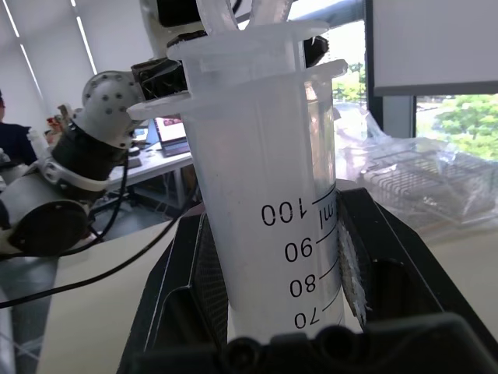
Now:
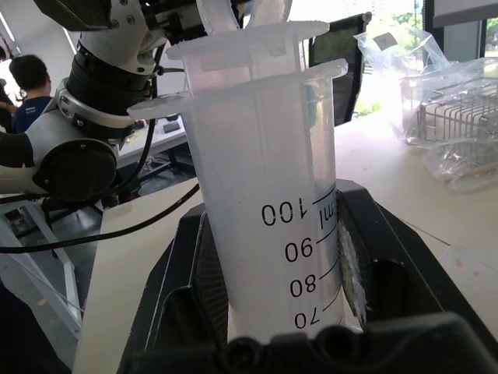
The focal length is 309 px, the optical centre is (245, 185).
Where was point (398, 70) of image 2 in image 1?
[342, 139]
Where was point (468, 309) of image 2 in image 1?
on the gripper
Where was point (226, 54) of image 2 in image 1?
moved
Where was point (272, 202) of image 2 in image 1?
moved
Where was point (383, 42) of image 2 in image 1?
hidden
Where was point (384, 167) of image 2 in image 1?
hidden
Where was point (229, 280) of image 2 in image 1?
on the gripper
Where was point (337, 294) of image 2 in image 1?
on the gripper
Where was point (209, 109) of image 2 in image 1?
moved
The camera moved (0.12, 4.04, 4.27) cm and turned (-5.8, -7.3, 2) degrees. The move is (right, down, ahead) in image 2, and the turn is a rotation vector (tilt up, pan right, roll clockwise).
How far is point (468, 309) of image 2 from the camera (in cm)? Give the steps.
Match in image 1: it moves with the camera, so can't triangulate
Depth: about 5.9 cm
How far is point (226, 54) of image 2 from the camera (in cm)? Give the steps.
Match in image 1: it moved, so can't triangulate
Depth: about 6.5 cm
